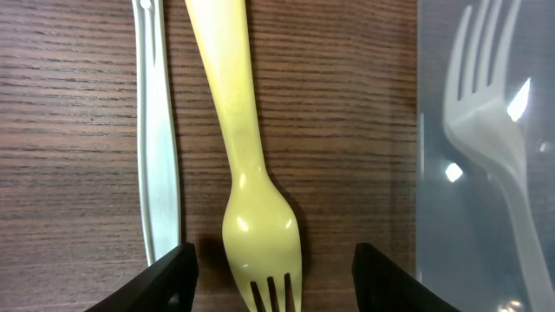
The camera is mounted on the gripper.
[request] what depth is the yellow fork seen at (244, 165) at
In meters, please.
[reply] 0.096 m
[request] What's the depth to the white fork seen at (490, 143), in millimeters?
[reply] 112 mm
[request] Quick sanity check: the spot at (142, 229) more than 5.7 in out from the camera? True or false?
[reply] false
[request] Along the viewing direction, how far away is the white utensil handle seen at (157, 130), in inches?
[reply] 3.8 in
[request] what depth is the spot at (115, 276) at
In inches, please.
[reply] 4.0 in
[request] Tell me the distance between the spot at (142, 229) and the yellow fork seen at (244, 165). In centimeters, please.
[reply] 4.4 cm
